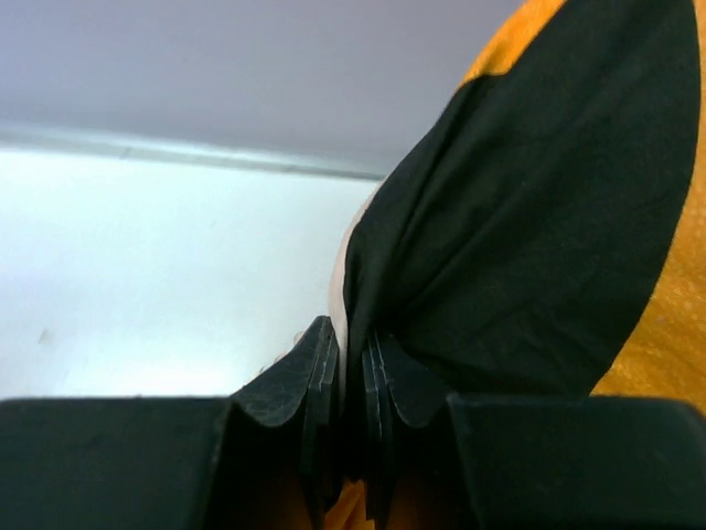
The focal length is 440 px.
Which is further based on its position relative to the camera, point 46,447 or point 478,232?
point 478,232

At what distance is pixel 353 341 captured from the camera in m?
0.12

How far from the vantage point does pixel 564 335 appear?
0.19m

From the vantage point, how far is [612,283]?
0.19 m

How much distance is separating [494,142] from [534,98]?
0.091 feet

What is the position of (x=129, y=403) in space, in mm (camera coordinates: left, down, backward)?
(17, 11, -33)

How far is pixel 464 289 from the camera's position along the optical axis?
0.18 meters

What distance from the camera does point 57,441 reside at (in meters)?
0.03

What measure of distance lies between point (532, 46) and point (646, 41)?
4.9 cm

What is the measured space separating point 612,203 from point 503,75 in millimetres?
74

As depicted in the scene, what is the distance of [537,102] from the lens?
188 millimetres

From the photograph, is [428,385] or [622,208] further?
[622,208]

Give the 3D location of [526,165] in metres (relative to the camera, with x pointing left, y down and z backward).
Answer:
(-0.076, -0.043, -0.187)

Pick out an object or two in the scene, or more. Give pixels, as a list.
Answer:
- pillowcase (531, 222)

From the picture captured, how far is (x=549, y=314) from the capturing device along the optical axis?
19.0 centimetres

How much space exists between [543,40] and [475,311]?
122 mm

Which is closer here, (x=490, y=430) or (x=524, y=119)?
(x=490, y=430)

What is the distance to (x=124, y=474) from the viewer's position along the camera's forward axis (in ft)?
0.10
